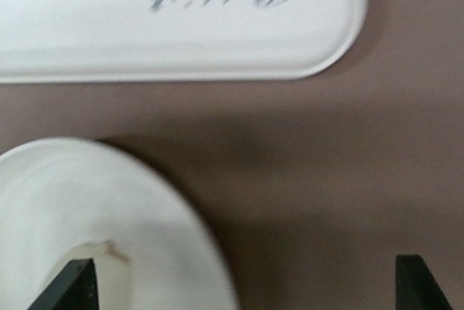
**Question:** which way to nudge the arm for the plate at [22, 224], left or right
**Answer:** Left, no doubt.

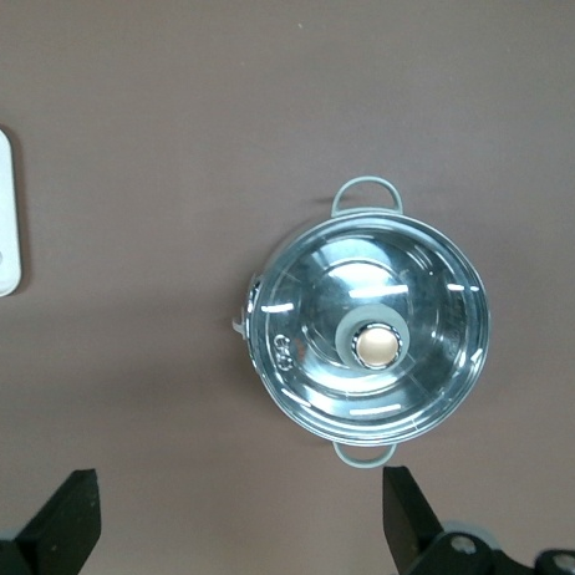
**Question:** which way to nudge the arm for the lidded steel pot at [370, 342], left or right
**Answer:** Right, no doubt.

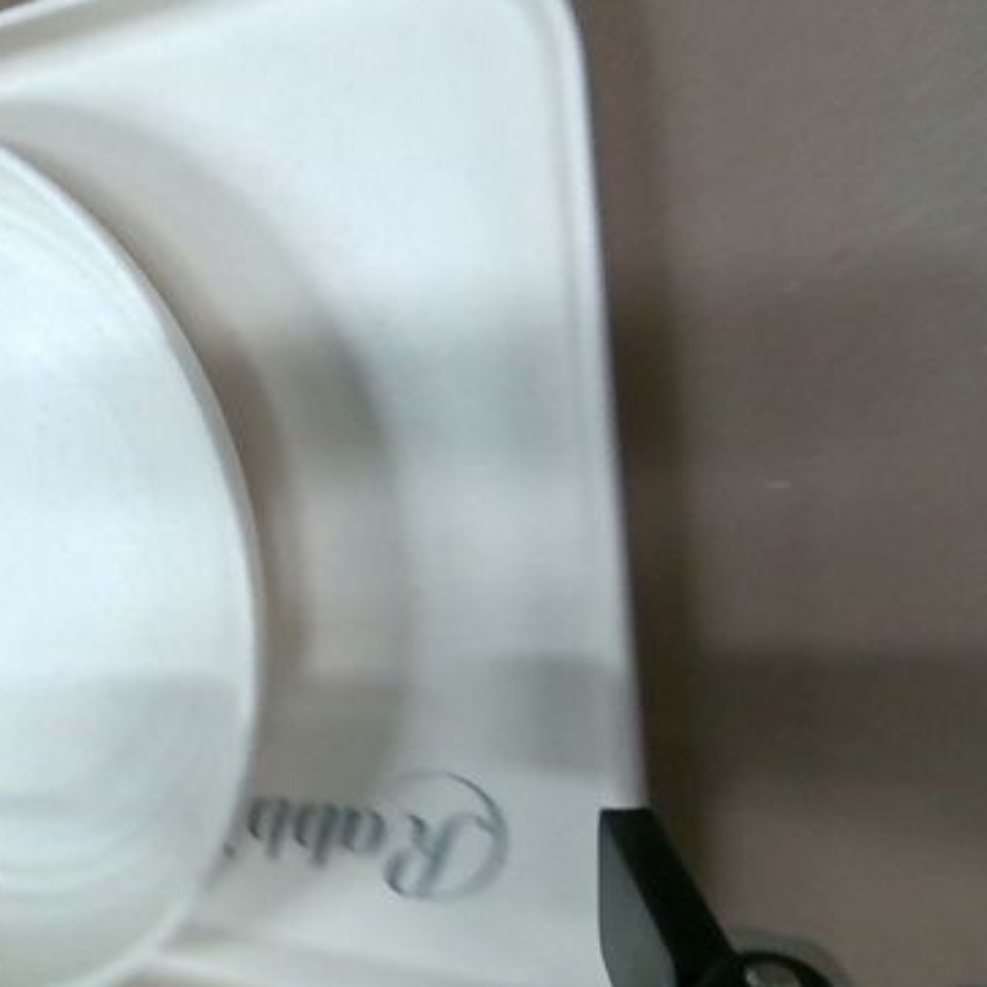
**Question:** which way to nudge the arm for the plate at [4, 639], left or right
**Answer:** Left, no doubt.

